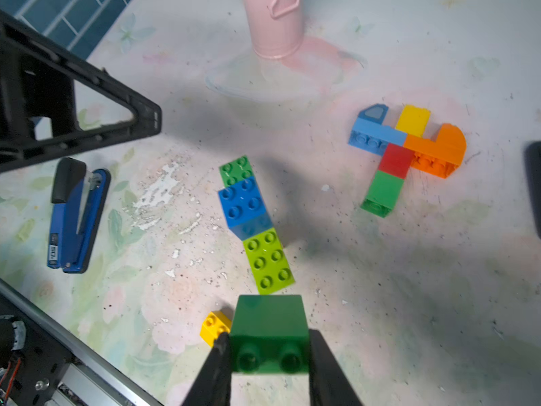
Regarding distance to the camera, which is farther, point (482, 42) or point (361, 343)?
point (482, 42)

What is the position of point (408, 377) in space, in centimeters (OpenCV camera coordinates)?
(14.0, 16.7, 23.3)

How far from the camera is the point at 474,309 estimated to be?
0.809 feet

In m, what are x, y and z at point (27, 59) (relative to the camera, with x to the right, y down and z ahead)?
(-0.119, -0.065, 0.110)

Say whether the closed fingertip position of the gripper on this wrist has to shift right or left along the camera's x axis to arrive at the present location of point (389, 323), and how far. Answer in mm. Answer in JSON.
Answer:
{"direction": "right", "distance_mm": 132}

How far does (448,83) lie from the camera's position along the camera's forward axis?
351mm

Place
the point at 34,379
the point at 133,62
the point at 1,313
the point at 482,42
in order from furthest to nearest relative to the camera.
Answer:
the point at 133,62 → the point at 482,42 → the point at 1,313 → the point at 34,379

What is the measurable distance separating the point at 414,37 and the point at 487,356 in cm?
42.9

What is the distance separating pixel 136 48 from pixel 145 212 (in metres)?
0.366

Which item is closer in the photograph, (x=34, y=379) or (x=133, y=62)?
(x=34, y=379)

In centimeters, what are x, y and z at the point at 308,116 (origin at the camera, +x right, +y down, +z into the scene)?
(5.9, -12.6, 36.5)

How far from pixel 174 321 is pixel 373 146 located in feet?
1.111

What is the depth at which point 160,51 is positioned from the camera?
474 millimetres

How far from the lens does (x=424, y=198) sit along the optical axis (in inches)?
11.63

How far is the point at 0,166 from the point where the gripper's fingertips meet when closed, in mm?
150

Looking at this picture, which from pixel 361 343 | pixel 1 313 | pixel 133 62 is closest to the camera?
pixel 361 343

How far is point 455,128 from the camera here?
11.34 inches

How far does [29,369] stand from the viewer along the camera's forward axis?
0.275 meters

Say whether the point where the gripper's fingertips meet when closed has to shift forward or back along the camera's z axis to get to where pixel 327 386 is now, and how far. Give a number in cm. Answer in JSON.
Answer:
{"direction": "back", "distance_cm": 2.8}

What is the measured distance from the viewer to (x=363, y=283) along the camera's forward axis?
270 millimetres

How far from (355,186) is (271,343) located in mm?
266

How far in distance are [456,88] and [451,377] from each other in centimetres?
35.1

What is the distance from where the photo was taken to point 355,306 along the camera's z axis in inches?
10.33

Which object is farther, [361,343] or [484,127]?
[484,127]

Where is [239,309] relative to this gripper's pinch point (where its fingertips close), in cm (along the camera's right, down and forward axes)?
(-1.2, -0.8, 0.9)

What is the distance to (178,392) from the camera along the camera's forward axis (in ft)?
0.838

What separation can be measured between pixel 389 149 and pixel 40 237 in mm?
538
